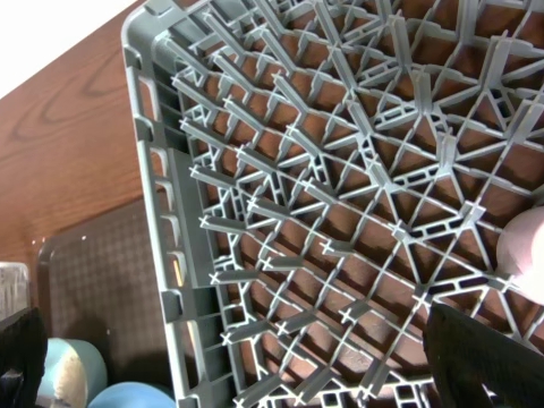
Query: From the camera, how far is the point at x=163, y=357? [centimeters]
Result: Depth: 43.9 centimeters.
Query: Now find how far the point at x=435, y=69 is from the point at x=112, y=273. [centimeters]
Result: That's roughly 45.5 centimeters.
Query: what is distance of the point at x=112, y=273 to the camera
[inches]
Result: I'd estimate 19.4 inches.
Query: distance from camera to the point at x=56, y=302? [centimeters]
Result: The depth is 53.0 centimeters.
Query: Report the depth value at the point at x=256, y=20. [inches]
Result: Estimated at 17.3 inches.
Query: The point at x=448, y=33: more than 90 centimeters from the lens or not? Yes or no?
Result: no
